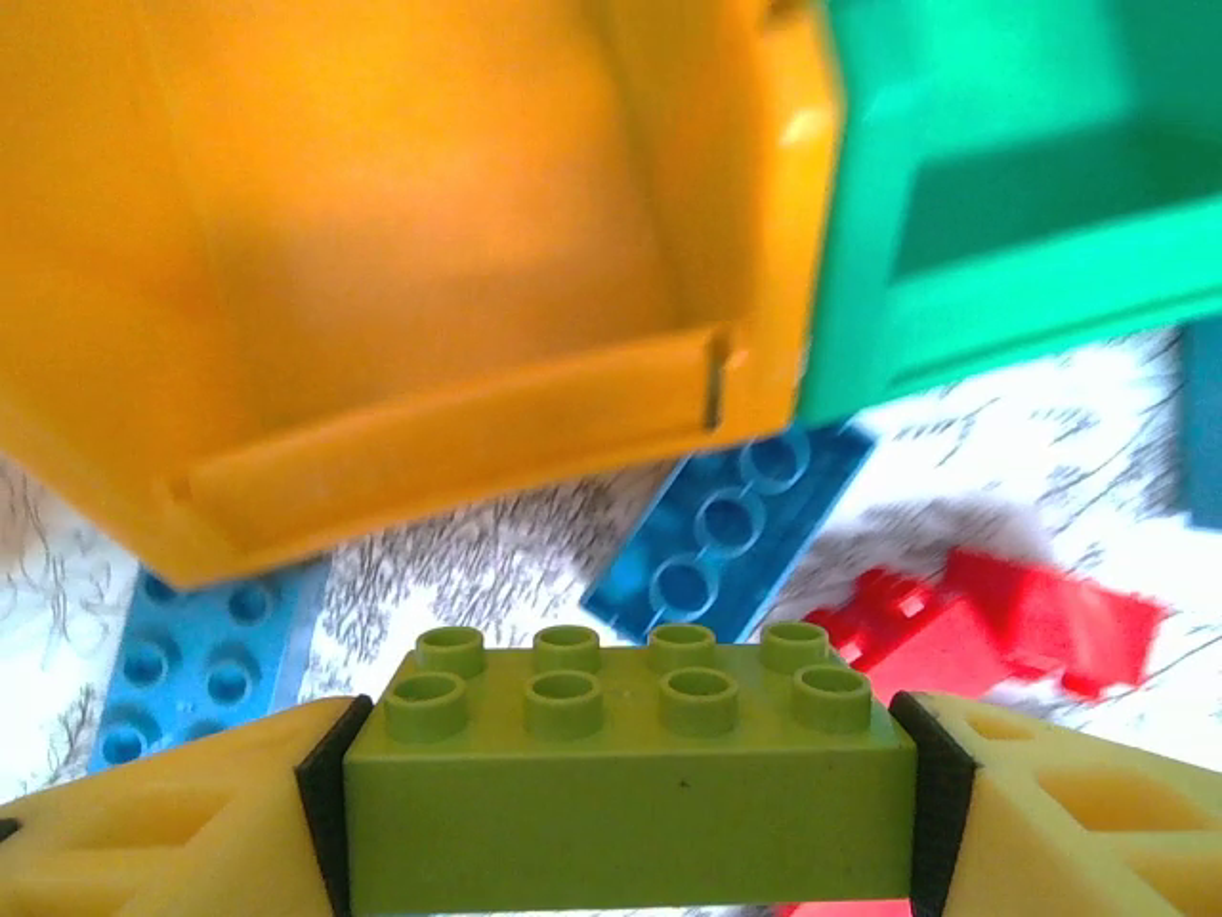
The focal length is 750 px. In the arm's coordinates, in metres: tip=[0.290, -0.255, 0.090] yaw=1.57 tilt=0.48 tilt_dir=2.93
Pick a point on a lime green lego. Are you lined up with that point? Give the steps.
Lime green lego: pixel (566, 772)
Where the gripper would land: (631, 731)
Gap right in the image ≈ -0.009 m
Gap up in the image ≈ 0.003 m
Image right, in the arm's axes = (cos(yaw), sin(yaw)) = (cos(1.57), sin(1.57)) = (0.001, 1.000)
Image up, in the arm's axes = (-sin(yaw), cos(yaw)) = (-1.000, 0.001)
Move = gap right × image right + gap up × image up = -0.009 × (0.001, 1.000) + 0.003 × (-1.000, 0.001) = (-0.003, -0.009) m
Target = tip + move = (0.290, -0.255) + (-0.003, -0.009) = (0.287, -0.264) m
Distance to move = √((-0.003)² + (-0.009)²) = 0.009 m
Lined up (within 0.02 m)? 0.009 < 0.02, so yes
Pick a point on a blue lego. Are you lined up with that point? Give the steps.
Blue lego: pixel (711, 553)
Where the gripper would land: (631, 731)
Gap right in the image ≈ 0.023 m
Gap up in the image ≈ 0.016 m
Image right, in the arm's axes = (cos(yaw), sin(yaw)) = (cos(1.57), sin(1.57)) = (0.001, 1.000)
Image up, in the arm's axes = (-sin(yaw), cos(yaw)) = (-1.000, 0.001)
Move = gap right × image right + gap up × image up = 0.023 × (0.001, 1.000) + 0.016 × (-1.000, 0.001) = (-0.016, 0.023) m
Target = tip + move = (0.290, -0.255) + (-0.016, 0.023) = (0.274, -0.232) m
Distance to move = √((-0.016)² + 0.023²) = 0.028 m
Lined up (within 0.02 m)? 0.028 ≥ 0.02, so no
